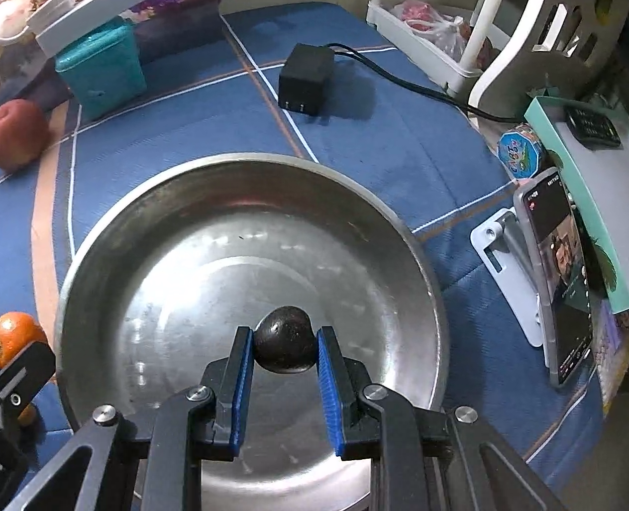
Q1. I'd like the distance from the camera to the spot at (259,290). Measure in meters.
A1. Depth: 0.190 meters.

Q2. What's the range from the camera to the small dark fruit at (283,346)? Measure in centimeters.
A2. 10.7 centimeters or so.

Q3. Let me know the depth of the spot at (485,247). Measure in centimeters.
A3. It's 21.9 centimeters away.

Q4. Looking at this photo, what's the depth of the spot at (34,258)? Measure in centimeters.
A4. It's roughly 17.0 centimeters from the lens.

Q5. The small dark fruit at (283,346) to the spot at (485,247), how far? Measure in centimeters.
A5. Roughly 19.1 centimeters.

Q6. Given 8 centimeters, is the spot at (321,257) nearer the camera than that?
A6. nope

